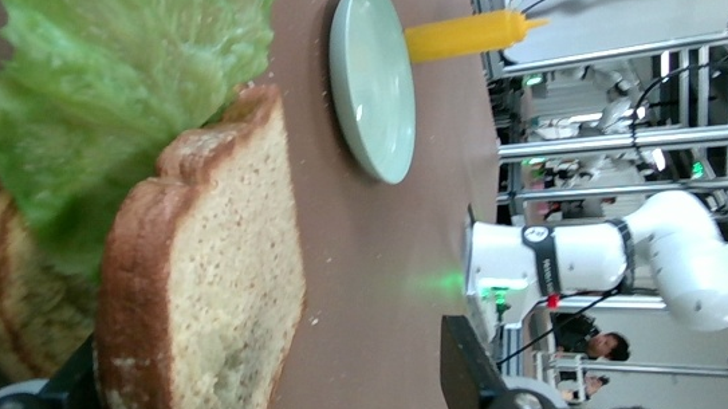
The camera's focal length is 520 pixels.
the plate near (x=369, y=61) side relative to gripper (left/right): Right
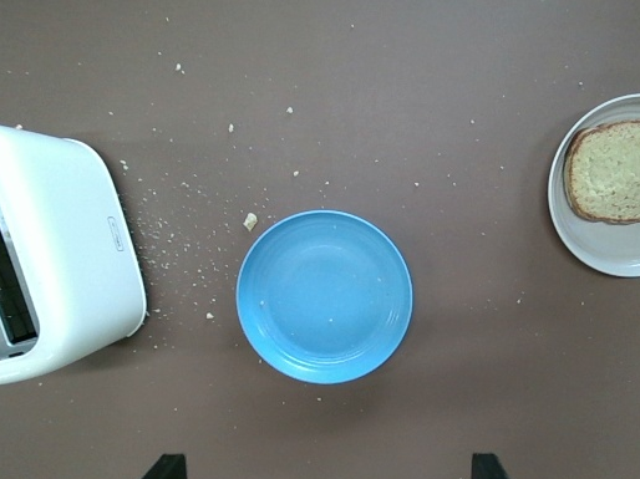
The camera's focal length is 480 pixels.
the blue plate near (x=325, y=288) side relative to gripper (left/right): Left
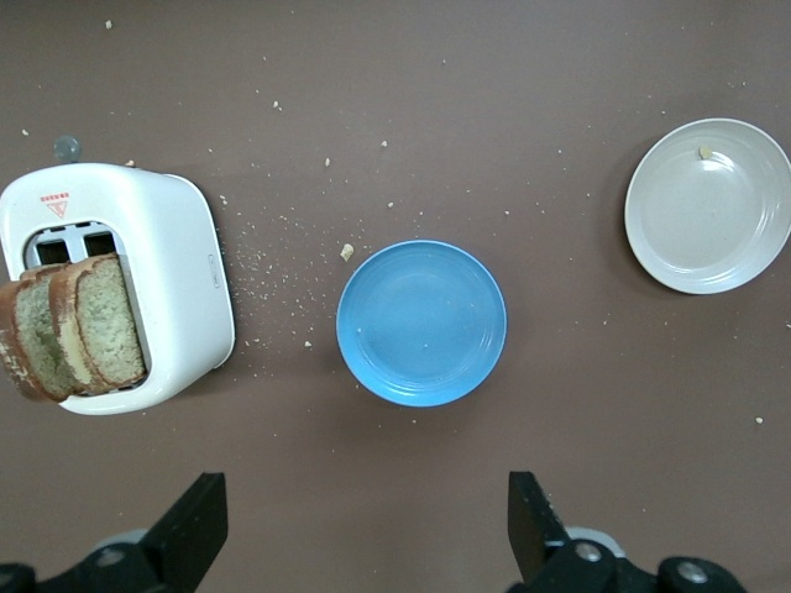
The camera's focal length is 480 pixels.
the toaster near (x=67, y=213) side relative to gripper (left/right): Left
